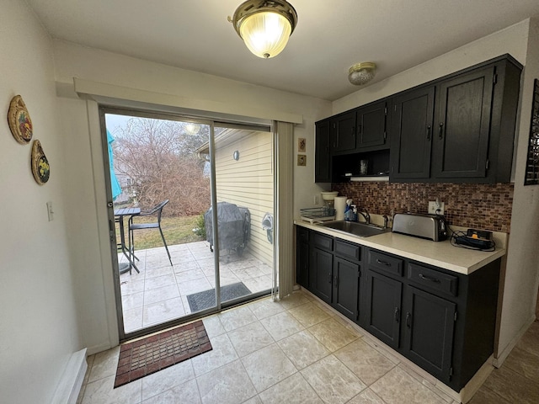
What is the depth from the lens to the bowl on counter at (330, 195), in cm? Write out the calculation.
Edges: (321, 195), (338, 194)
Actual size across the view ≈ 22.3 cm
Apparent size = √((338 − 321)² + (195 − 194)²) = 17 px
Focal length ≈ 220 px
Distance from the camera = focal length × actual size / apparent size = 220 × 22.3 / 17 = 288.6 cm
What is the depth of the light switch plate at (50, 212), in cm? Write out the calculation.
Edges: (49, 201), (51, 221)
Actual size across the view ≈ 12.8 cm
Apparent size = √((51 − 49)² + (221 − 201)²) = 20 px
Distance from the camera = focal length × actual size / apparent size = 220 × 12.8 / 20 = 140.8 cm
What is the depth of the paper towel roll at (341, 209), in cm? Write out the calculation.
Edges: (340, 196), (339, 220)
Actual size across the view ≈ 31.4 cm
Apparent size = √((340 − 339)² + (220 − 196)²) = 24 px
Distance from the camera = focal length × actual size / apparent size = 220 × 31.4 / 24 = 287.8 cm
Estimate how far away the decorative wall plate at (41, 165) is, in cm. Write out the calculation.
Edges: (33, 140), (44, 184)
Actual size across the view ≈ 27.4 cm
Apparent size = √((44 − 33)² + (184 − 140)²) = 45 px
Distance from the camera = focal length × actual size / apparent size = 220 × 27.4 / 45 = 134.0 cm
